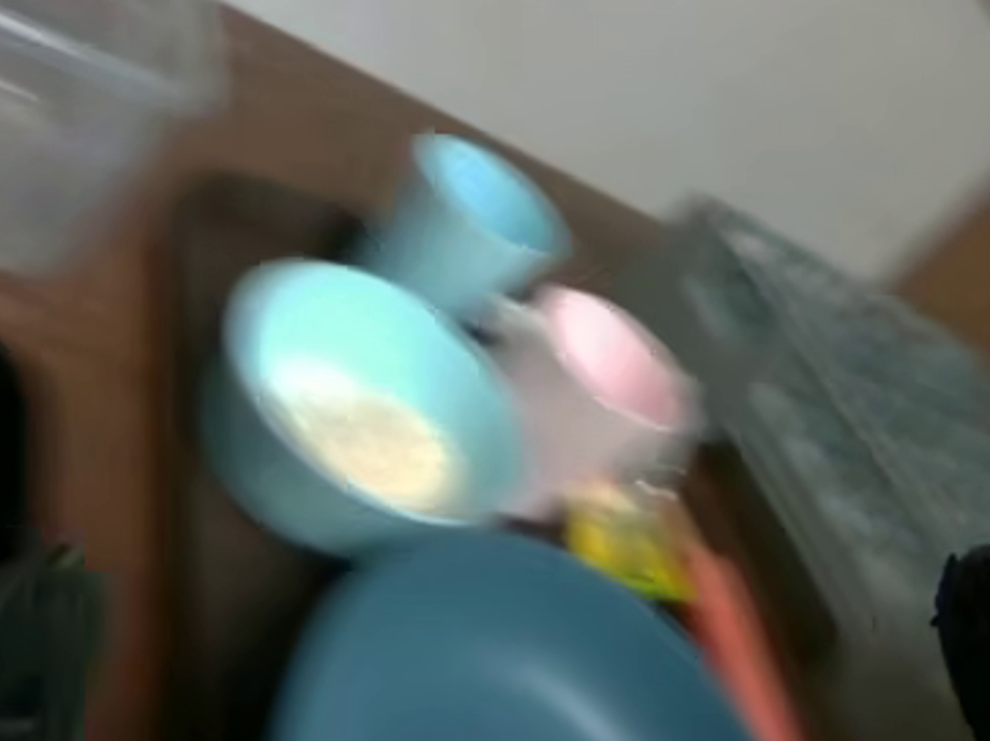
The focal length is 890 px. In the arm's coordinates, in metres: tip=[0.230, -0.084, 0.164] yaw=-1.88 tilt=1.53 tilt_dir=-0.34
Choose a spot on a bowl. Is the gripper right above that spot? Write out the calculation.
Bowl: at (354, 436)
Spot straight below the gripper: below the picture
Error right in the picture ≈ 0.042 m
Error up in the picture ≈ 0.215 m
Picture right, in the arm's axes = (cos(yaw), sin(yaw)) = (cos(-1.88), sin(-1.88)) = (-0.304, -0.953)
Picture up, in the arm's axes = (-sin(yaw), cos(yaw)) = (0.953, -0.304)
Move = error right · picture right + error up · picture up = 0.042 · (-0.304, -0.953) + 0.215 · (0.953, -0.304) = (0.192, -0.105) m
Goal = tip + move = (0.230, -0.084) + (0.192, -0.105) = (0.422, -0.189) m
Distance to move = √(0.192² + (-0.105)²) = 0.219 m
Lined up (within 0.02 m)? 0.219 ≥ 0.02, so no
